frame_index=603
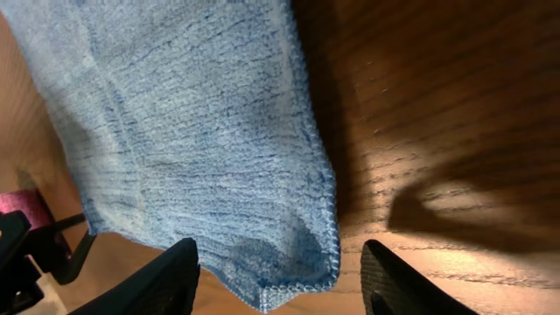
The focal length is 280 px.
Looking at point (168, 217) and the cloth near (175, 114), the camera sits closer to the cloth near (175, 114).
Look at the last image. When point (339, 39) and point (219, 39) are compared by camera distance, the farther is point (219, 39).
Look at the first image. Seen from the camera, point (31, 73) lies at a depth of 0.259 meters.
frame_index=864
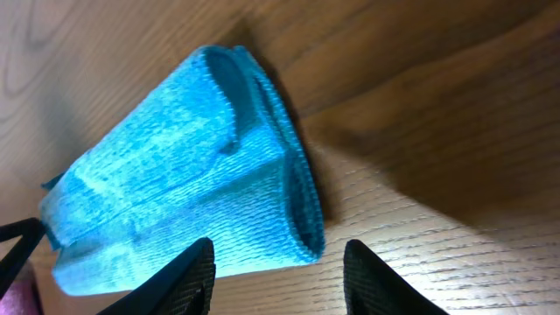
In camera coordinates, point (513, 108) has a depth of 0.092 meters.
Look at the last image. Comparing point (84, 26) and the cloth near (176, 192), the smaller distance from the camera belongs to the cloth near (176, 192).
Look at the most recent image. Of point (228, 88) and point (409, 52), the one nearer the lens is point (409, 52).
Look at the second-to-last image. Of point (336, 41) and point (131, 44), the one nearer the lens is point (336, 41).
